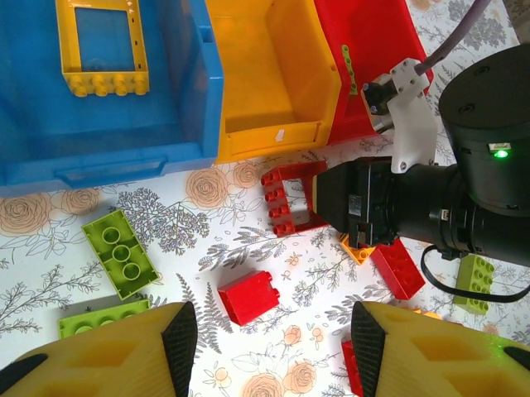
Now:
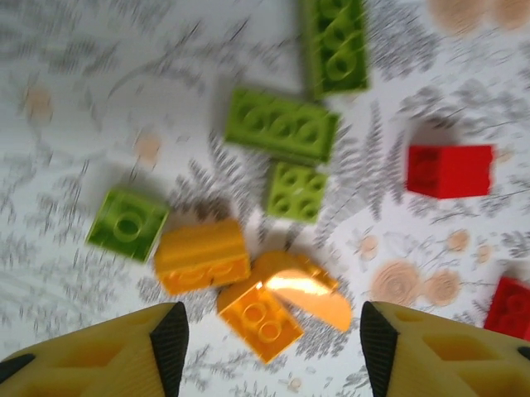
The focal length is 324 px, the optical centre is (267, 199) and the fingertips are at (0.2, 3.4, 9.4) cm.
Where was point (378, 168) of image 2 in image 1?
[201, 316]
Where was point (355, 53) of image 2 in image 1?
[142, 255]
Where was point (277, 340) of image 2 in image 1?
out of view
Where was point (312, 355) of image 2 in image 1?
out of view
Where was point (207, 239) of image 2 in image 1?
out of view
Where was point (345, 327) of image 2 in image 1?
out of view
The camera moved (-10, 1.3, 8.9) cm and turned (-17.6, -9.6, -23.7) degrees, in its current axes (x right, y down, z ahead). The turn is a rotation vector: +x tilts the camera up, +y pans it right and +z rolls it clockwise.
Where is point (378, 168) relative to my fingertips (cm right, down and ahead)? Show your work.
In image 1: (201, 316)
Lens distortion: small
Corrected for the turn = (201, 316) rotated by (17.6, 9.6, 23.7) degrees = (238, 190)
Disparity in x = 238 - 378 = -140 px
Pixels from centre = 238 - 267 = -29 px
Depth = (focal length × move right - pixels from centre × move ahead) / disparity = (324 × (-10) - (-29) × 8.9) / (-140) = (-3240 - (-258.1)) / (-140) = -2981.9 / (-140) = 21.3 cm
Right of the camera = (x - centre x) × depth / focal length = (378 - 267) × 21.3 / 324 = 7.3 cm
Down from the camera = (y - centre y) × depth / focal length = (168 - 199) × 21.3 / 324 = -2.0 cm
From the fingertips = (right, down, depth) - fingertips = (7.3, -2.0, 21.3) - (0.2, 3.4, 9.4) = (7.1, -5.4, 11.9) cm
Between the fingers? no
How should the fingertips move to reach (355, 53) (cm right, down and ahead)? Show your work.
In image 1: (142, 255)
Lens distortion: small
Corrected for the turn = (142, 255) rotated by (17.6, 9.6, 23.7) degrees = (207, 115)
Disparity in x = 207 - 355 = -148 px
Pixels from centre = 207 - 267 = -60 px
Depth = (focal length × move right - pixels from centre × move ahead) / disparity = (324 × (-10) - (-60) × 8.9) / (-148) = (-3240 - (-534)) / (-148) = -2706 / (-148) = 18.3 cm
Right of the camera = (x - centre x) × depth / focal length = (355 - 267) × 18.3 / 324 = 5.0 cm
Down from the camera = (y - centre y) × depth / focal length = (53 - 199) × 18.3 / 324 = -8.2 cm
From the fingertips = (right, down, depth) - fingertips = (5.0, -8.2, 18.3) - (0.2, 3.4, 9.4) = (4.8, -11.6, 8.9) cm
Between the fingers? no
